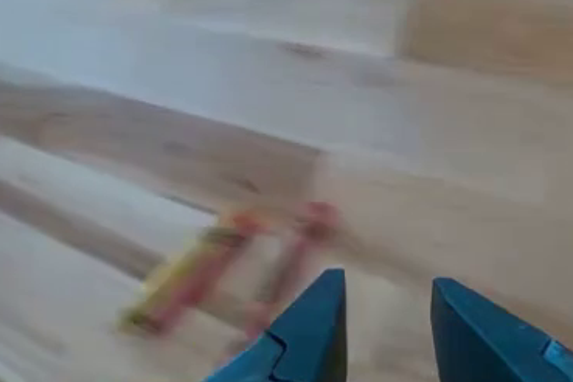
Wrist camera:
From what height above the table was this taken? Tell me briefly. The camera is 19.1 cm above the table.
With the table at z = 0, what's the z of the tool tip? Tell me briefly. To bring its tips level with the table, the hand must descend 8.6 cm.
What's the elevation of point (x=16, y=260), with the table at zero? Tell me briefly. Point (x=16, y=260) is 0.0 cm above the table.
